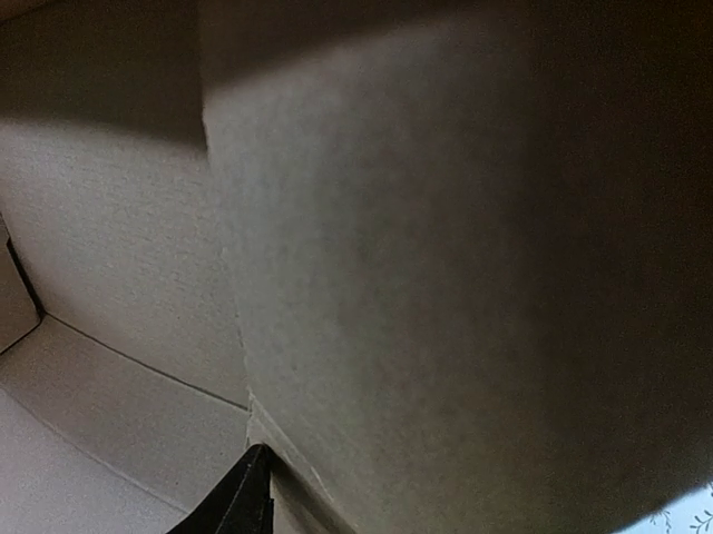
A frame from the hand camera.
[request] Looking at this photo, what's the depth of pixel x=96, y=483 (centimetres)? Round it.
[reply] 14 centimetres.
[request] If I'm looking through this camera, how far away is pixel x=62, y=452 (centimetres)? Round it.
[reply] 14 centimetres.
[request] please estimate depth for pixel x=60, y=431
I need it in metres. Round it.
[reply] 0.15 metres.
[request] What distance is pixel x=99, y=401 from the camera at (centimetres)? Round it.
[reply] 16 centimetres.
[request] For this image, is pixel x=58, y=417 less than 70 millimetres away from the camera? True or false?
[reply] False.
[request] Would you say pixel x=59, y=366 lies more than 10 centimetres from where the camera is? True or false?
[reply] True.
